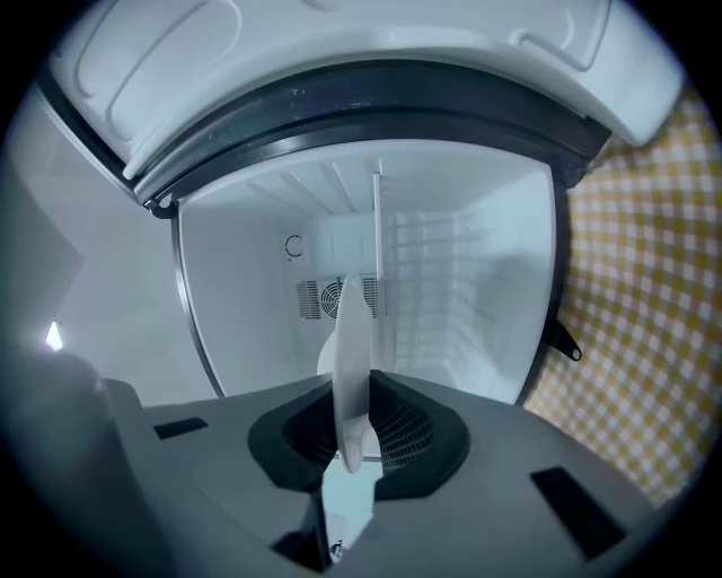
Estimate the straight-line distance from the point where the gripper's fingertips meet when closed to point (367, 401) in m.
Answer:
0.023

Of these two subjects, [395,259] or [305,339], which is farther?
[305,339]

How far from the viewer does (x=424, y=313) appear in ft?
1.151

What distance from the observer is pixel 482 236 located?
0.754 ft

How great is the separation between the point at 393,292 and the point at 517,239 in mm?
235

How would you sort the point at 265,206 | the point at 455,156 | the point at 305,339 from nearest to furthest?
the point at 455,156
the point at 265,206
the point at 305,339

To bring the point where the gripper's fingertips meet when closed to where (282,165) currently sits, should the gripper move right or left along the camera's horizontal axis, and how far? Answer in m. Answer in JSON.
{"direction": "left", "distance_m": 0.061}

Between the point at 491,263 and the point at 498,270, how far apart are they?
0.060 ft

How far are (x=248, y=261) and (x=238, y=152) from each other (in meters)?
0.208

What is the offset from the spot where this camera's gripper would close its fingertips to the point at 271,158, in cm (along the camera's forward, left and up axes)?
(1.0, 7.0, 16.5)

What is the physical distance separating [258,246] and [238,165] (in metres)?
0.196

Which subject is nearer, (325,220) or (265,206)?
(265,206)

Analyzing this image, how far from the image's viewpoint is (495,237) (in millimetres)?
197

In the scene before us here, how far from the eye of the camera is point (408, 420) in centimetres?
6.6

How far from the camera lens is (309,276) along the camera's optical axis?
1.172 ft

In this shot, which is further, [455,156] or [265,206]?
[265,206]

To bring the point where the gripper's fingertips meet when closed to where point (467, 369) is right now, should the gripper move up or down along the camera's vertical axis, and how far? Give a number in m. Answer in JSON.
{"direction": "down", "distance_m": 0.100}

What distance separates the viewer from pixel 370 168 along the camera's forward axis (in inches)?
5.55

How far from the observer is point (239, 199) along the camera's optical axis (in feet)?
0.554

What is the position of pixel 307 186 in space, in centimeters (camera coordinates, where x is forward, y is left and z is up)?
(17.0, 6.0, 11.4)

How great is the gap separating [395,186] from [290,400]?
220 mm

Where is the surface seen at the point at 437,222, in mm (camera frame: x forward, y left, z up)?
(305, -148, 129)

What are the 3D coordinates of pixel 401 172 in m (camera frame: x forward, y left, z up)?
(0.148, -0.039, 0.116)

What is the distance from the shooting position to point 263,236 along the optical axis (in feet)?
0.966

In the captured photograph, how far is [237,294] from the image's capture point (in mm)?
242

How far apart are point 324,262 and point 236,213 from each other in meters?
0.184

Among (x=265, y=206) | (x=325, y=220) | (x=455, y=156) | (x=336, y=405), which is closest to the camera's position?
(x=336, y=405)
